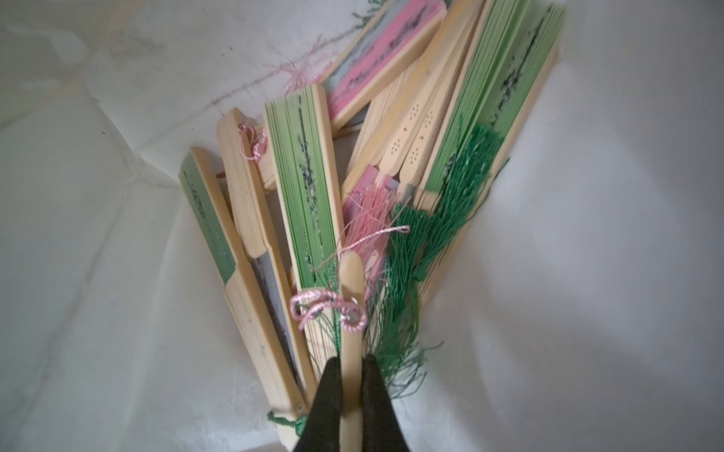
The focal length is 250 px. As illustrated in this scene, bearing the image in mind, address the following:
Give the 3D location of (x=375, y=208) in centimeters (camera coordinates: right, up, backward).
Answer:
(1.2, 0.9, -13.7)

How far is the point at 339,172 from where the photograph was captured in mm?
160

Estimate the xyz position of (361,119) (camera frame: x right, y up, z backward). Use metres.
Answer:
(0.004, 0.061, -0.156)

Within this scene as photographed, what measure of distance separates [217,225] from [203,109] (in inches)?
3.17

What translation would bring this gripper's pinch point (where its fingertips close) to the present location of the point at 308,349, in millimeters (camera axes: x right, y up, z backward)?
(-27, -16, -51)

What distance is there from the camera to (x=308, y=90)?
14.0 centimetres

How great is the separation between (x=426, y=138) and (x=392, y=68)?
0.042 metres

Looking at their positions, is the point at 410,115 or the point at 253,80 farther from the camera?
the point at 253,80

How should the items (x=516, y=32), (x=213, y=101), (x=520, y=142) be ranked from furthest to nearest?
(x=213, y=101) → (x=520, y=142) → (x=516, y=32)

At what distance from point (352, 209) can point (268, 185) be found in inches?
2.44

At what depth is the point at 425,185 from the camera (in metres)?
0.132

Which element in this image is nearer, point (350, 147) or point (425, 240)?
point (425, 240)

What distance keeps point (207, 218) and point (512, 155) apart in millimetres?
204

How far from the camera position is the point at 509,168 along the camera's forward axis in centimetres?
14.9

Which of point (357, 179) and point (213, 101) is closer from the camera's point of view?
point (357, 179)

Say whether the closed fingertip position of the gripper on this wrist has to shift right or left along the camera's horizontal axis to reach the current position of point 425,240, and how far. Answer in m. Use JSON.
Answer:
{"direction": "right", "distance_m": 0.037}

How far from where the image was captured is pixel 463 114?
127 mm

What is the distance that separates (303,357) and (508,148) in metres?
0.159

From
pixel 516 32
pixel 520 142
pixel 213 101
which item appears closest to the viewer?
pixel 516 32

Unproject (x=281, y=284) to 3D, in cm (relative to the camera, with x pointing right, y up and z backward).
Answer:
(-4.4, -3.3, -15.3)

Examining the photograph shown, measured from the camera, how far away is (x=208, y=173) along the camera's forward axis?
0.187 meters

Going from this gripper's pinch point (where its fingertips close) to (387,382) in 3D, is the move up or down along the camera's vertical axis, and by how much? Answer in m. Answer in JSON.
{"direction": "down", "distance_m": 0.027}

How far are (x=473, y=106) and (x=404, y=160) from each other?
40mm

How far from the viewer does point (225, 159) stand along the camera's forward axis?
6.97 inches

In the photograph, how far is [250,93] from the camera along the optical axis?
17.4 centimetres

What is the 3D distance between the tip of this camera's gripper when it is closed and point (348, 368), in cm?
1.2

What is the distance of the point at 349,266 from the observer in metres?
0.100
